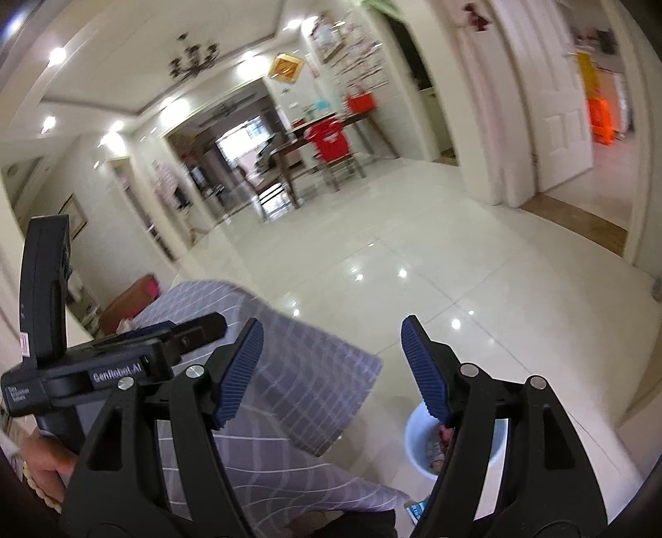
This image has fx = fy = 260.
the depth at the bin at <418, 434>, in m? -> 0.51 m.
Between pixel <266, 123> and pixel <467, 438>, which is at greater depth? -> Pixel <266, 123>.
Please tell me the depth of pixel <179, 188> as seen from the camera. Report lengths in m. -> 3.87 m.
